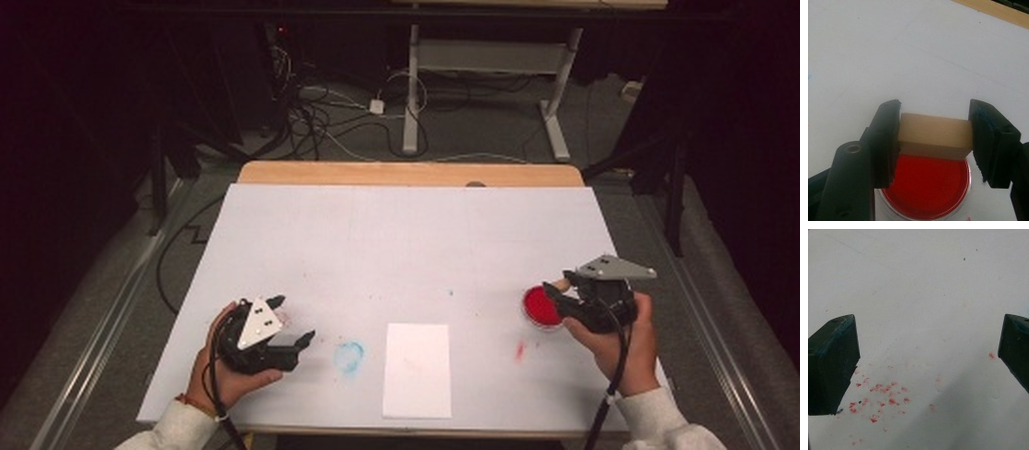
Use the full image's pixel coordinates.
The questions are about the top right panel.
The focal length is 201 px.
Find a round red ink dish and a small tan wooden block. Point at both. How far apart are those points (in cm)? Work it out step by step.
Round red ink dish: pixel (926, 187), depth ≈ 15.7 cm
Small tan wooden block: pixel (935, 134), depth ≈ 9.0 cm
Difference in the image plane ≈ 4.9 cm
Depth difference = 15.7 - 9.0 = 6.7 cm
Distance = sqrt(difference in the image plane^2 + depth difference^2) = sqrt(4.9^2 + 6.7^2) = 8.3 cm
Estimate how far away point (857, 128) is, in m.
0.195
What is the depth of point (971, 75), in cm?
25.5
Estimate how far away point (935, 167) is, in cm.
16.6
